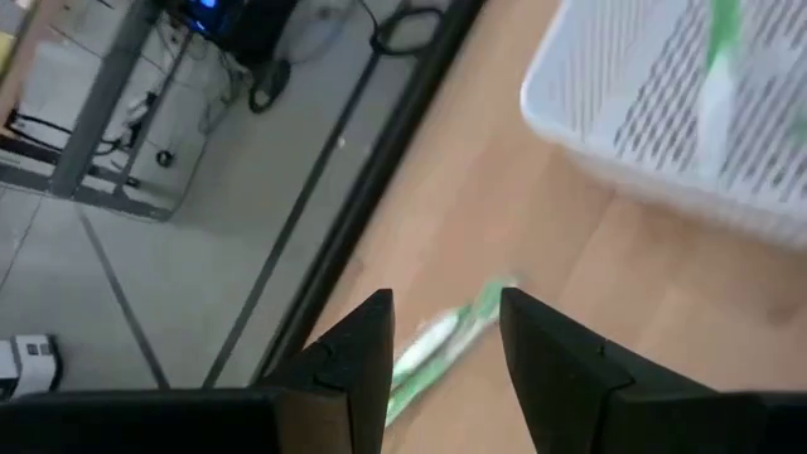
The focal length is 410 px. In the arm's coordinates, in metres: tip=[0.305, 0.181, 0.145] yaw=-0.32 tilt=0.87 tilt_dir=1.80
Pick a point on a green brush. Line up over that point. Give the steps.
Green brush: at (720, 64)
Where the gripper would land: (565, 344)
Error right in the picture ≈ 0.093 m
Error up in the picture ≈ 0.115 m
Picture right, in the arm's axes = (cos(yaw), sin(yaw)) = (cos(-0.32), sin(-0.32)) = (0.949, -0.315)
Picture up, in the arm's axes = (-sin(yaw), cos(yaw)) = (0.315, 0.949)
Move = error right × picture right + error up × picture up = 0.093 × (0.949, -0.315) + 0.115 × (0.315, 0.949) = (0.124, 0.080) m
Target = tip + move = (0.305, 0.181) + (0.124, 0.080) = (0.429, 0.261) m
Length of the move = √(0.124² + 0.080²) = 0.148 m
Lined up already (within 0.02 m)? 0.148 ≥ 0.02, so no
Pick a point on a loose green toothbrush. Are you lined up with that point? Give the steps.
Loose green toothbrush: at (444, 341)
Where the gripper would land: (565, 344)
Error right in the picture ≈ -0.072 m
Error up in the picture ≈ 0.006 m
Picture right, in the arm's axes = (cos(yaw), sin(yaw)) = (cos(-0.32), sin(-0.32)) = (0.949, -0.315)
Picture up, in the arm's axes = (-sin(yaw), cos(yaw)) = (0.315, 0.949)
Move = error right × picture right + error up × picture up = -0.072 × (0.949, -0.315) + 0.006 × (0.315, 0.949) = (-0.066, 0.028) m
Target = tip + move = (0.305, 0.181) + (-0.066, 0.028) = (0.239, 0.209) m
Length of the move = √((-0.066)² + 0.028²) = 0.072 m
Lined up (within 0.02 m)? 0.072 ≥ 0.02, so no
